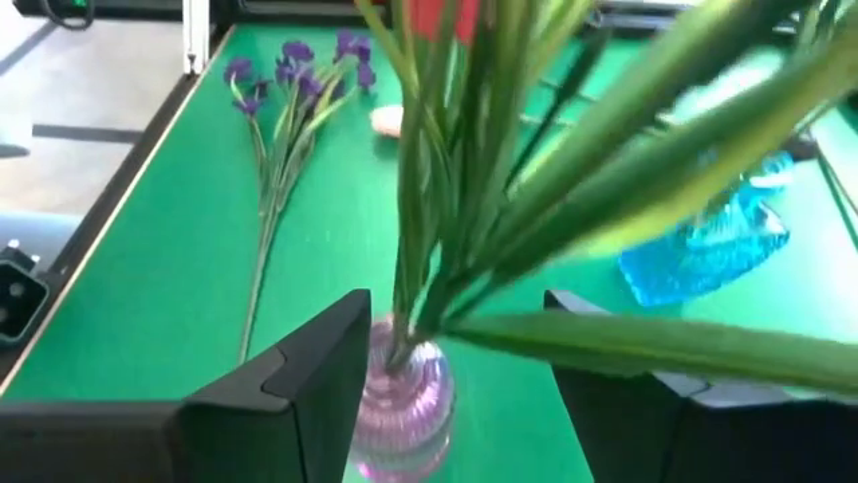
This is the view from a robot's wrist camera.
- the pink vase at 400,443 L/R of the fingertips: Left
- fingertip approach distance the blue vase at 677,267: 6.0 in
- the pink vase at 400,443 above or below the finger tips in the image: Below
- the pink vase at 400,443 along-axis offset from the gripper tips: 1.9 in
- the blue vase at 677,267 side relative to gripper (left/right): Right
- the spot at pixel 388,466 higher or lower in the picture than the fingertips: Lower
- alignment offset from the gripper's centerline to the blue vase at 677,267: 5.8 in right, then 2.3 in down
